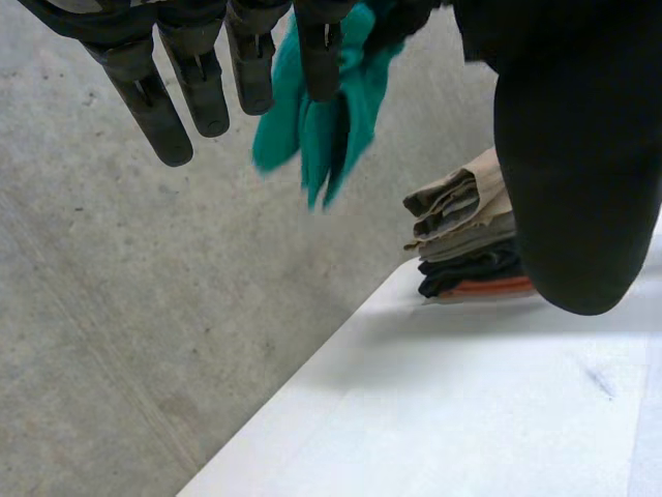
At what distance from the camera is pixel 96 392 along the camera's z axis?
555 mm

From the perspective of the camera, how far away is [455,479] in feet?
1.210

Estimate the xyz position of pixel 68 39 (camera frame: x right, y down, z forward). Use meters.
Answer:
(-0.401, -0.323, 0.612)

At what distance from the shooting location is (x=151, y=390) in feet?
1.968

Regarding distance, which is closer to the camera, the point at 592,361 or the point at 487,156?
the point at 592,361

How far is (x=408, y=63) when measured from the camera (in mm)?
1208

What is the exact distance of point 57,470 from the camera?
1.682 ft

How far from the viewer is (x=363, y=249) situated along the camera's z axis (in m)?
0.946

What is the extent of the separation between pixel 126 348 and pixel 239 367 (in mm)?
186

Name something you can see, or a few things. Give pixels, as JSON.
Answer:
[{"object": "towel", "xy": [326, 115]}]

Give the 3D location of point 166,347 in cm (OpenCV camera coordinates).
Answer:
(-25.6, 14.7, 62.5)

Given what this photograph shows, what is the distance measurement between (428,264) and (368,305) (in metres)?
0.218

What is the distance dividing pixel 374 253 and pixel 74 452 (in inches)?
26.54

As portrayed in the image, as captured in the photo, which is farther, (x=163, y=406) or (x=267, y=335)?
(x=267, y=335)

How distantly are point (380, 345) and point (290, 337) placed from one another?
0.186 m

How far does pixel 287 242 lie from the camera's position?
2.651 feet

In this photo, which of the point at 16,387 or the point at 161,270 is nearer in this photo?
the point at 16,387

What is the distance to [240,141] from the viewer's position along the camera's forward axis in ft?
2.560
